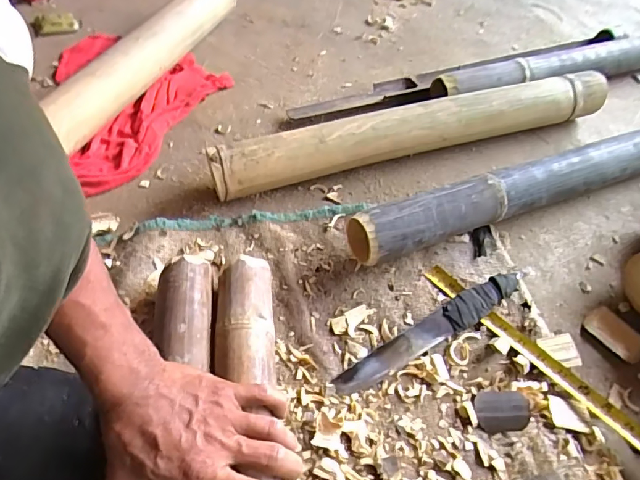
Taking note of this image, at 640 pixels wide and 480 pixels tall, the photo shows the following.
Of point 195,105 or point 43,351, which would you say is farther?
point 195,105

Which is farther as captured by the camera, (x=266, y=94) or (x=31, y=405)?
(x=266, y=94)

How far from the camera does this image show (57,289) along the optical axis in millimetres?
190

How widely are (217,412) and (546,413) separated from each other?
340 mm

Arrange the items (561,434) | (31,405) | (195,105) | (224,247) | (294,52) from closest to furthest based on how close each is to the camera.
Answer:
(31,405) → (561,434) → (224,247) → (195,105) → (294,52)

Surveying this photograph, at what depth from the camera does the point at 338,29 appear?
84.7 centimetres

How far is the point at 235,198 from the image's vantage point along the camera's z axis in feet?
1.983

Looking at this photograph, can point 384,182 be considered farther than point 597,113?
No

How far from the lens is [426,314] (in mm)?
538

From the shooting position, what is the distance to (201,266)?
497mm

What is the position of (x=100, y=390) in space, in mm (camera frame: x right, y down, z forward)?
(-165, 113, 345)

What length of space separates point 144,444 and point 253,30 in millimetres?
687

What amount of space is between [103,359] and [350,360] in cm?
25.8

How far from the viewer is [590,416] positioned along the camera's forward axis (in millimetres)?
481

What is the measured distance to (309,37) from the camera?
825 millimetres

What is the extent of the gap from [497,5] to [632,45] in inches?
10.38

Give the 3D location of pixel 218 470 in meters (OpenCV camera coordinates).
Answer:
(-0.079, 0.179, 0.356)

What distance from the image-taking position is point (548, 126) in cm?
72.4

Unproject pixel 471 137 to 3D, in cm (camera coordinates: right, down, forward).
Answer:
(22.1, -15.0, 67.3)

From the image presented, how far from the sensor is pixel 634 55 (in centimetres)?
82.3

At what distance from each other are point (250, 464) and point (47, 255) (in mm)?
268

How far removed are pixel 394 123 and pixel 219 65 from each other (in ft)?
1.113

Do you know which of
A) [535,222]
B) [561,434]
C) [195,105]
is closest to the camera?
[561,434]
